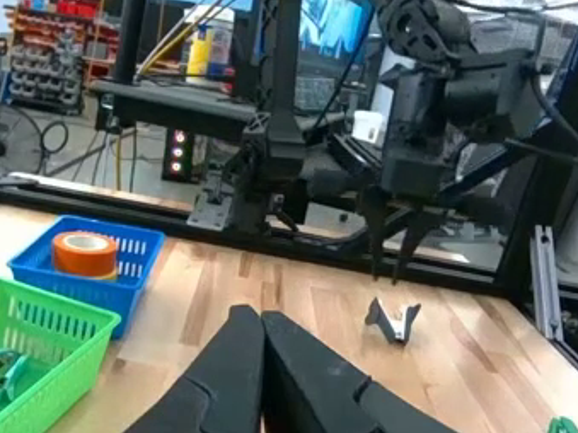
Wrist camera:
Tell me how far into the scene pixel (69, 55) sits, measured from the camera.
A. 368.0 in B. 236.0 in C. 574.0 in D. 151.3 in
D
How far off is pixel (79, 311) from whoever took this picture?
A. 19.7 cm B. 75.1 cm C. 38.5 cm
C
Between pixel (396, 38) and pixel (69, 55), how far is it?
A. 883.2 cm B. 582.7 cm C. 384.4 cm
C
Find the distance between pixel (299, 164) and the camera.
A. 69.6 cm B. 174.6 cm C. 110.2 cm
A
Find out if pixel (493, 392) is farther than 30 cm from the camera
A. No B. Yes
B
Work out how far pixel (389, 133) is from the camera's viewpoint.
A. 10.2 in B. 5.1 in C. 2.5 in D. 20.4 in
D
